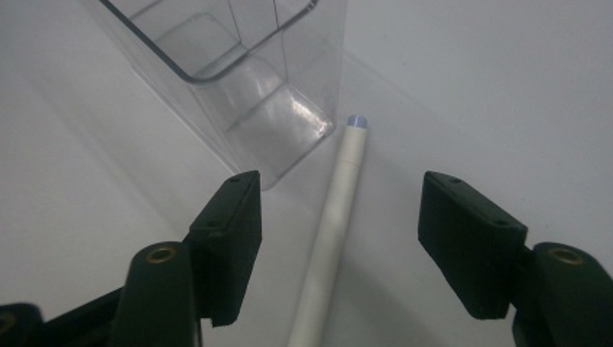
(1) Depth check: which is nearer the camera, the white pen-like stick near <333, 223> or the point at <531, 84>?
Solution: The white pen-like stick near <333, 223>, by the look of it.
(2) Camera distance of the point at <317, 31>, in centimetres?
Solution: Estimated at 10.0 cm.
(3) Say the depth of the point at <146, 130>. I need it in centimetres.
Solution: That's 17.8 cm.
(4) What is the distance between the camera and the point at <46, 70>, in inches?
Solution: Maybe 7.7 in.
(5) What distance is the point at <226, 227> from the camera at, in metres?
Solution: That's 0.068 m.
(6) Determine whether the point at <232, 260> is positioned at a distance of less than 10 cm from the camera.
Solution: Yep
